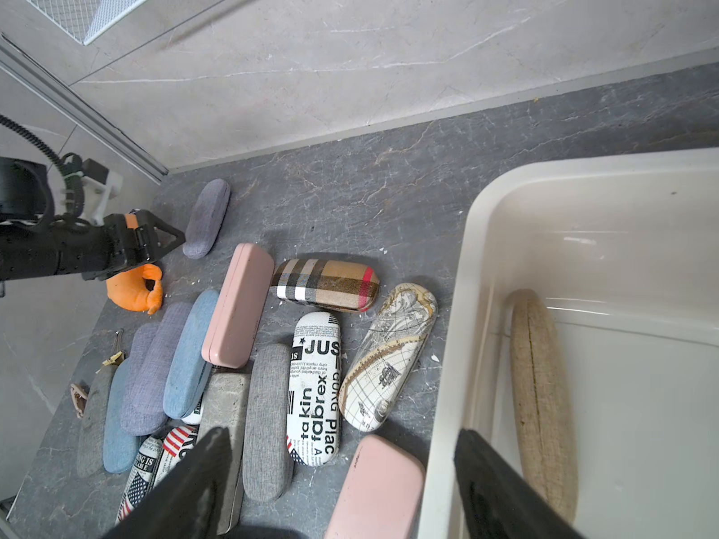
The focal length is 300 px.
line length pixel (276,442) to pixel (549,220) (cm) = 32.7
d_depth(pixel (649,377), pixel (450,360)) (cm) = 9.8
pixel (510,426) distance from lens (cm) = 28.2
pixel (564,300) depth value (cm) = 30.4
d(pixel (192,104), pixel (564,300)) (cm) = 68.3
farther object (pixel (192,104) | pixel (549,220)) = pixel (192,104)
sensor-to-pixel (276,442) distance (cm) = 32.9
